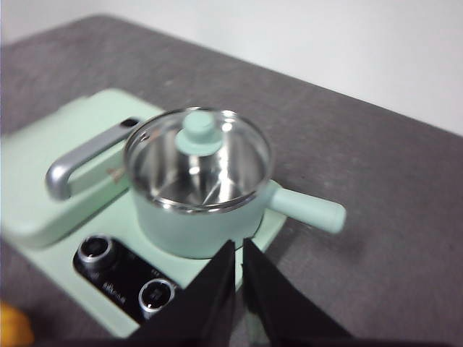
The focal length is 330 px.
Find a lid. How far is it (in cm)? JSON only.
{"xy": [187, 173], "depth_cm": 38.9}
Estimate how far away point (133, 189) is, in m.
0.32
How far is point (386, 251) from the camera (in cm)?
44.8
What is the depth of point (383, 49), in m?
0.65
